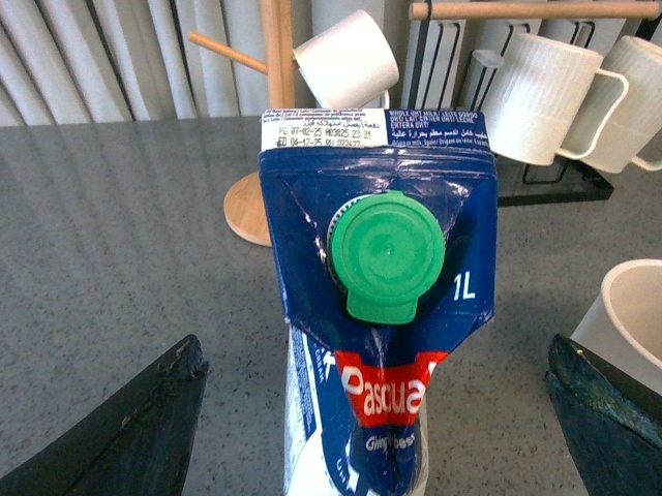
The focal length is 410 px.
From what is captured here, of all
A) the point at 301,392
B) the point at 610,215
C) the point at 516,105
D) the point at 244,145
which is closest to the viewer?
the point at 301,392

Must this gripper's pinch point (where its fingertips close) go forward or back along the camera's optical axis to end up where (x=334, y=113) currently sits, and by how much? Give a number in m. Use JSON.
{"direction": "forward", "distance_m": 0.021}

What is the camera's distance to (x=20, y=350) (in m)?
0.29

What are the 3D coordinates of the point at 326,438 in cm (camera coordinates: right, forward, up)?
(-0.2, 13.8, -6.2)

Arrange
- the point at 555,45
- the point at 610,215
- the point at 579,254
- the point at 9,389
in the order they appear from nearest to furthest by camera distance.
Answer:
the point at 9,389, the point at 555,45, the point at 579,254, the point at 610,215

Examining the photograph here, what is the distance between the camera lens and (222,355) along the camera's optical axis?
0.29 m

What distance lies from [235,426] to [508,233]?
31.0 centimetres

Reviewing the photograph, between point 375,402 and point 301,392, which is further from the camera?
point 301,392

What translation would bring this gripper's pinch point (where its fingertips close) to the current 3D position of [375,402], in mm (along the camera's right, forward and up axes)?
(2, 0, -15)

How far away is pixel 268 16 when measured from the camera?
0.29 m

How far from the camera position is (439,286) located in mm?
106

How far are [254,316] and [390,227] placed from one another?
0.778 ft

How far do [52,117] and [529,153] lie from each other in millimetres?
597

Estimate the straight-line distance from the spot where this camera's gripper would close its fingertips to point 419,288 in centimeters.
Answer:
1.8

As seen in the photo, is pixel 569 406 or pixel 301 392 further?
pixel 301 392

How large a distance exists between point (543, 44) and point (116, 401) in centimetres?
38.5

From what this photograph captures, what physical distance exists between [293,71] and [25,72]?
40.7cm

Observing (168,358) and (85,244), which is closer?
(168,358)

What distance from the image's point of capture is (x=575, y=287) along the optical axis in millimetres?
355

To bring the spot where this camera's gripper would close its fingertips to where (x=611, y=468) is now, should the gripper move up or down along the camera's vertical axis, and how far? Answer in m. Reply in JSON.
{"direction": "down", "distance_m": 0.020}

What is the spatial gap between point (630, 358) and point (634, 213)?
0.32m

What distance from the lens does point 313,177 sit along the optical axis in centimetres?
10.8

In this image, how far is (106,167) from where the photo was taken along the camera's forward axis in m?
0.48

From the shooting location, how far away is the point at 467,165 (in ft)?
0.36

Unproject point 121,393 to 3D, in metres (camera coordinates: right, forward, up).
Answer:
(-0.039, 0.076, -0.026)

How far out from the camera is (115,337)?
30.2 cm

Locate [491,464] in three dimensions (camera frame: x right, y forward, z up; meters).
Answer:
(0.094, 0.241, -0.124)
